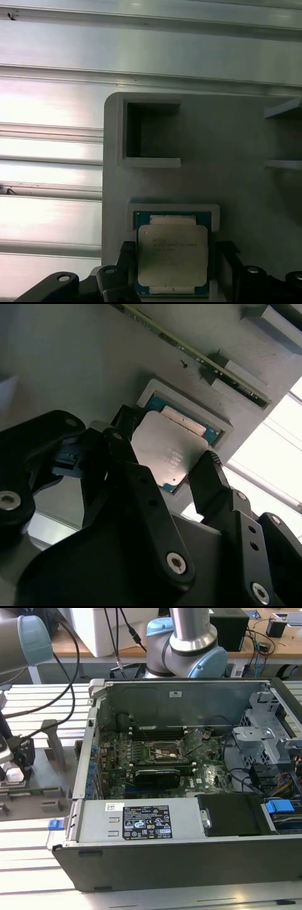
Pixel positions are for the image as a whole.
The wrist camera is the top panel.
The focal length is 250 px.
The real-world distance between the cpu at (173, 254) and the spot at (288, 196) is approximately nine centimetres.
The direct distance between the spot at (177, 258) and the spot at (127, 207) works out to four centimetres.
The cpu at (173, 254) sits fifteen centimetres from the camera.
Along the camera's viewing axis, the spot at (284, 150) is sixteen centimetres out.
